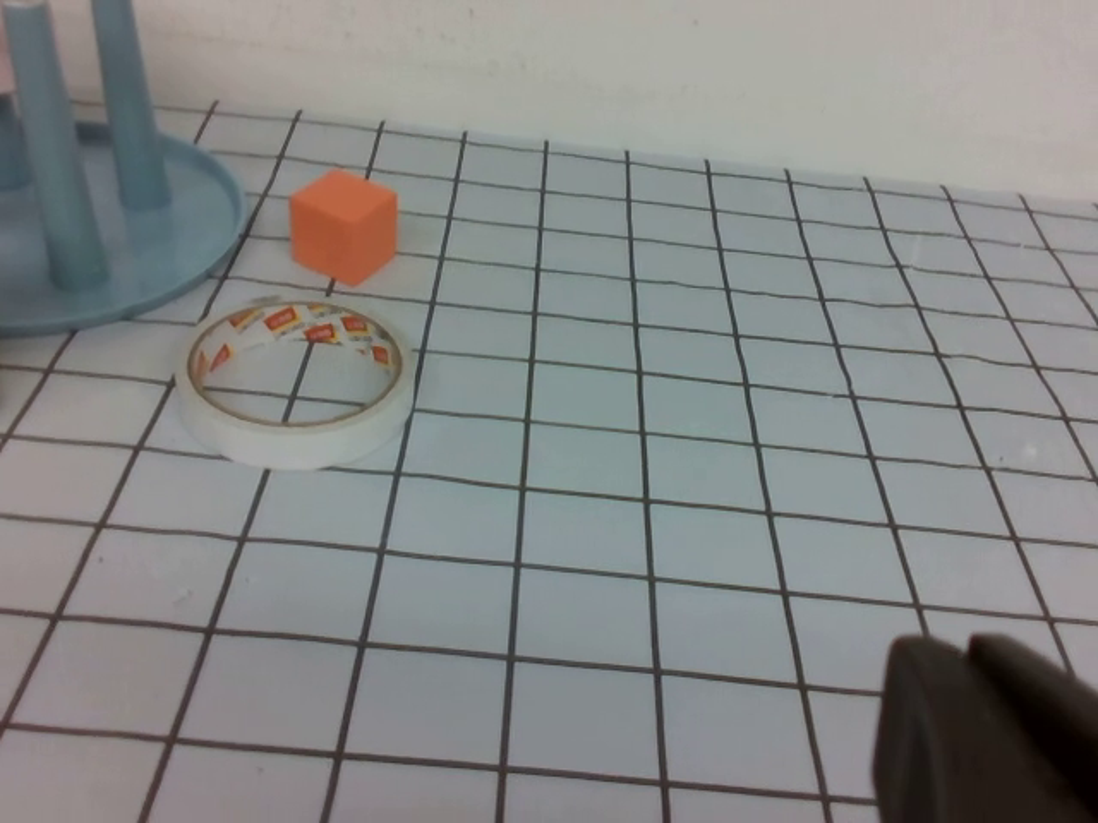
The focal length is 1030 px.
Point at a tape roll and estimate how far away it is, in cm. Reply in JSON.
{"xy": [253, 441], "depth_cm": 34.2}
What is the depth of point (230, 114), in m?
0.516
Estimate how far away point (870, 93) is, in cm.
52.3
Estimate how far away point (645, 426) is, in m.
0.385
